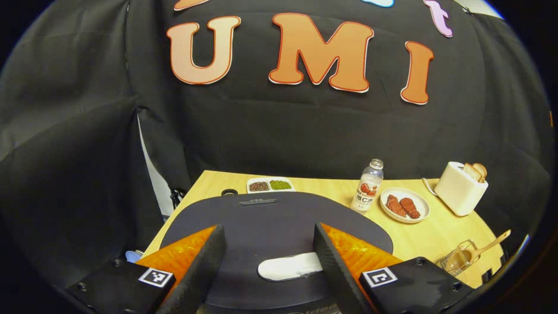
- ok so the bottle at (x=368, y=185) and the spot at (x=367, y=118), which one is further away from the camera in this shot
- The spot at (x=367, y=118) is farther.
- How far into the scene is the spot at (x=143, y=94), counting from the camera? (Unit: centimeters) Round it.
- 59 centimeters.
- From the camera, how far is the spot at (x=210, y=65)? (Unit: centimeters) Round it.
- Roughly 53 centimeters from the viewpoint.
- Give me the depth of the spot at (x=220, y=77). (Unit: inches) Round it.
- Somewhere near 22 inches.
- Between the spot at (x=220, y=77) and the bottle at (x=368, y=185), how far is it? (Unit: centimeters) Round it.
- 58 centimeters
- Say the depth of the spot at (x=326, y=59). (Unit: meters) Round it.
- It's about 0.52 meters away.
